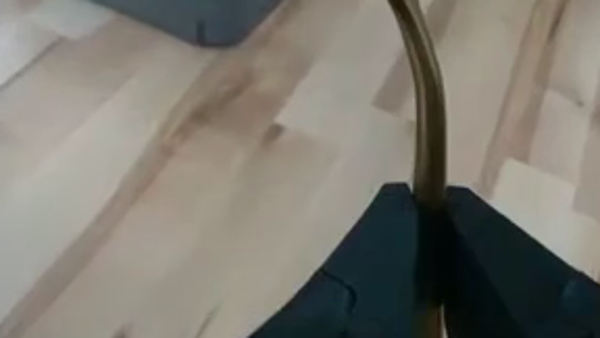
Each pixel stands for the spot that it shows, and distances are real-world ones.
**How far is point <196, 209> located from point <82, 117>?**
8.9 cm

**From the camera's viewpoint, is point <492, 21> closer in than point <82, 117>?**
no

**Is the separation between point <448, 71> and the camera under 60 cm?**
yes

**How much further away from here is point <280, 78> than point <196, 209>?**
6.9 cm

